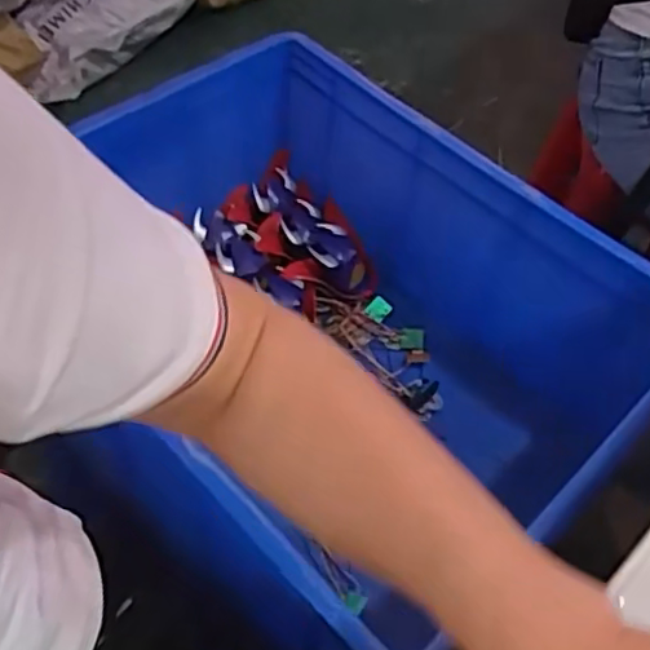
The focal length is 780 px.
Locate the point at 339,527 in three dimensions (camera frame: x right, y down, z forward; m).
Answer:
(0.006, 0.082, 0.312)

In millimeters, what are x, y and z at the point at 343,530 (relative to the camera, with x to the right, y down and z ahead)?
(7, 82, 311)

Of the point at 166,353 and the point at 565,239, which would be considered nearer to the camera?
the point at 166,353

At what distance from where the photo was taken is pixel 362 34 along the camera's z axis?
6.035 ft

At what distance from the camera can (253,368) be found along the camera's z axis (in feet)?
1.090

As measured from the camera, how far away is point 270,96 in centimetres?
85.1

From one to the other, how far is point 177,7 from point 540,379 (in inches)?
48.87

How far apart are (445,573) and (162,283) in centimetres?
14.9

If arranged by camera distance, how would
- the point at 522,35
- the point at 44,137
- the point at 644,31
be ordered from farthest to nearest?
the point at 522,35, the point at 644,31, the point at 44,137

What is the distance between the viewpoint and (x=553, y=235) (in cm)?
69.3

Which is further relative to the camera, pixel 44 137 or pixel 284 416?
pixel 284 416

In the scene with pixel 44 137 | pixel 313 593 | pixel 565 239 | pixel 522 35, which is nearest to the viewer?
pixel 44 137

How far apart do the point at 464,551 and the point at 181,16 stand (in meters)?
1.572

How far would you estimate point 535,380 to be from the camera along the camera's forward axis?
0.769m

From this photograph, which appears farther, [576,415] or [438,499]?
[576,415]

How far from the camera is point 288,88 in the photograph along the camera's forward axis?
84.7 cm

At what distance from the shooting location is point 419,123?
0.744m

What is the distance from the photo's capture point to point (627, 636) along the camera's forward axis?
0.886 feet

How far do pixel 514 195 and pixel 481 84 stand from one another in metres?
1.112

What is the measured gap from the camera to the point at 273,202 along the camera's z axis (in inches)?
35.41

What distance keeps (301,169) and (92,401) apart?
2.179 ft

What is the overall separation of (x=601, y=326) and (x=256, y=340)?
0.460 meters

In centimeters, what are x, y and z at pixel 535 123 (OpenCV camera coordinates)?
(45.6, -43.6, 166.4)
